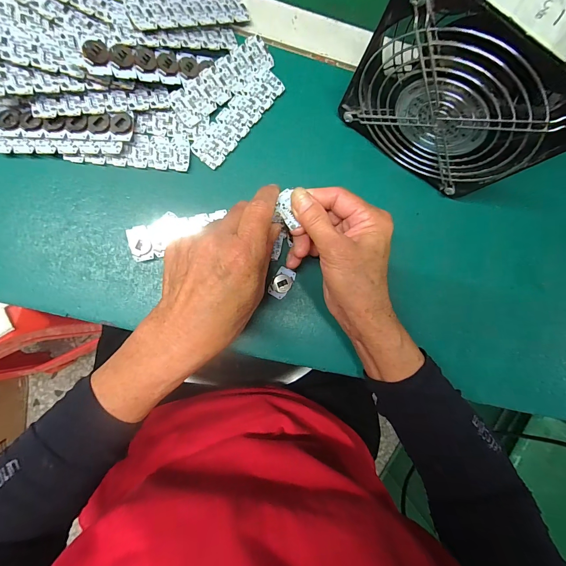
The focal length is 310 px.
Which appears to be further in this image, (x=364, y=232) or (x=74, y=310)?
(x=74, y=310)

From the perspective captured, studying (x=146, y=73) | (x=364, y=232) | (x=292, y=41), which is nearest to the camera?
(x=364, y=232)

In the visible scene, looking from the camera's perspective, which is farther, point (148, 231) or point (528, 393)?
point (528, 393)

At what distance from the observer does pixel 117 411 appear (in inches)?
8.13

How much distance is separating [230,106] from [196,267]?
6.91 inches

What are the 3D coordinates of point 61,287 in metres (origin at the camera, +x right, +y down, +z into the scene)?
(-0.195, 0.004, 0.269)

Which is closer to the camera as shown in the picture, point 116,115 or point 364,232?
point 364,232

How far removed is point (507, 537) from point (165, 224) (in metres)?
0.37

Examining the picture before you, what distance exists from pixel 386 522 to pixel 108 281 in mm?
298

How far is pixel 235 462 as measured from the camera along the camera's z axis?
280mm

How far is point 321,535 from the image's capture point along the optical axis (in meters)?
0.21

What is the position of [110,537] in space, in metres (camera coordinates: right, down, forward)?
(-0.114, 0.168, 0.202)

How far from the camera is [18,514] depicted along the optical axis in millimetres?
191

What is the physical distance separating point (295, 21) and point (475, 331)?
0.35 meters

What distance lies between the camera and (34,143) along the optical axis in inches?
10.20

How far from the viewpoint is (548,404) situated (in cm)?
31.8

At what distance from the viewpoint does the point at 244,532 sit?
198 millimetres

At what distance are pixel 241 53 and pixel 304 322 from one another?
10.13 inches

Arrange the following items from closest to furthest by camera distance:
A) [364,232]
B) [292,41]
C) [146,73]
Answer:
[364,232], [146,73], [292,41]

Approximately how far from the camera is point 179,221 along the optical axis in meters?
0.28

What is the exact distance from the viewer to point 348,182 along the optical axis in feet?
1.00

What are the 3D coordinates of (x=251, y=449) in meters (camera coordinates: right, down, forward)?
(-0.031, 0.162, 0.296)

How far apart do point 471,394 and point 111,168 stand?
40.8 cm
